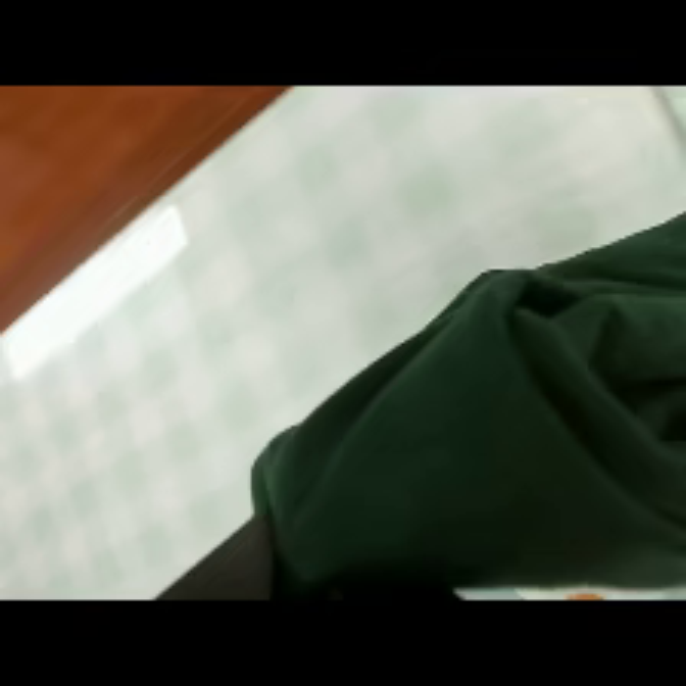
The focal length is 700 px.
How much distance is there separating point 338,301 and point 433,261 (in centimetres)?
9.0

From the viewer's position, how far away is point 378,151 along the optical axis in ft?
1.937

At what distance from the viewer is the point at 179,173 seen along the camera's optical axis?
695 millimetres

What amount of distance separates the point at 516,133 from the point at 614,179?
0.082m

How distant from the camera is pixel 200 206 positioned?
2.259 ft

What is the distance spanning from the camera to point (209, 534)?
680mm

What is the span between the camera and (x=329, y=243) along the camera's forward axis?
0.616 m

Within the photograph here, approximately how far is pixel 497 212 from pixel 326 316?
6.57 inches

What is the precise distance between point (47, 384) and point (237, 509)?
0.291 metres

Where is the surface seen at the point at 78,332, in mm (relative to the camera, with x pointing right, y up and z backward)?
(-243, 54, -776)

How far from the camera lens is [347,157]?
60.5 centimetres

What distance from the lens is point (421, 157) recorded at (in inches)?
22.48

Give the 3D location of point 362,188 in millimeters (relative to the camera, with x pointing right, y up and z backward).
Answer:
(55, 165, -598)

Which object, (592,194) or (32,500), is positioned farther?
(32,500)

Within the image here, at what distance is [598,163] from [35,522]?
2.228 feet

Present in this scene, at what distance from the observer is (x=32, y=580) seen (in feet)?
2.659

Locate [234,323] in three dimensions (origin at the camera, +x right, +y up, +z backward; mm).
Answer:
(-61, 55, -668)

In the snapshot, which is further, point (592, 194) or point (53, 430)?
point (53, 430)

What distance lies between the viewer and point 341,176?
0.609 meters

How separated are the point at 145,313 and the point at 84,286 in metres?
0.096
